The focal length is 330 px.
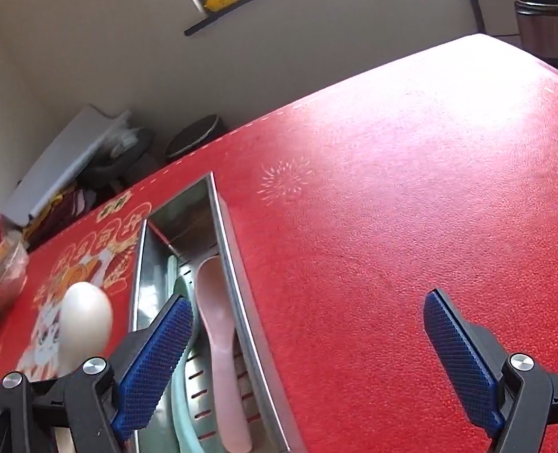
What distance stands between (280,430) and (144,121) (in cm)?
133.9

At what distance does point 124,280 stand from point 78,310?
0.195 m

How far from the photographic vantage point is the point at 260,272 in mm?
255

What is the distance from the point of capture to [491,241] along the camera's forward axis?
17.0cm

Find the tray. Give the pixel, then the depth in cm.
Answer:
(253, 338), 16.3 cm

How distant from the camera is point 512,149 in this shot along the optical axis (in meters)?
0.206

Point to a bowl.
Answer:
(1, 280)

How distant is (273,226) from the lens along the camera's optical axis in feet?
0.939

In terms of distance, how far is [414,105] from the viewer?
0.314 m

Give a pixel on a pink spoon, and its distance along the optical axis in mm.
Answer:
(218, 338), 202 mm

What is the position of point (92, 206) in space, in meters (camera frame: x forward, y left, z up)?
(0.969, 0.626, 0.061)

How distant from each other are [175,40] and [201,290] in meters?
1.115

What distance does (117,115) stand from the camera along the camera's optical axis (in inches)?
47.34

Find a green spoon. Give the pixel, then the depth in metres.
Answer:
(184, 417), 0.167 metres

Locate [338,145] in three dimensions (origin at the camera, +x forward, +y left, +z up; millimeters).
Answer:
(329, -61, 84)

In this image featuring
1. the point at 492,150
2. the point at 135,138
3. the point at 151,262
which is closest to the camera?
the point at 492,150

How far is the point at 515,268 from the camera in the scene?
5.90 inches

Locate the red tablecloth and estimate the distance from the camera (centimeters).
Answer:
(443,190), 21.8 centimeters

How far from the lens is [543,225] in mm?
154

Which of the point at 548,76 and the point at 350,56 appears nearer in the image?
the point at 548,76

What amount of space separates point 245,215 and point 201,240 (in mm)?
54

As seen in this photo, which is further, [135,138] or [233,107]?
[233,107]
